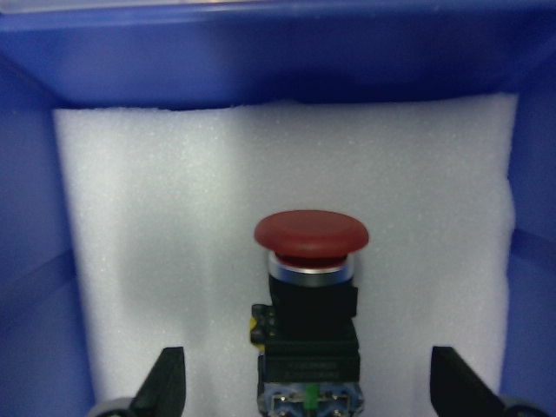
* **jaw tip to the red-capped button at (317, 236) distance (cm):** 6.1
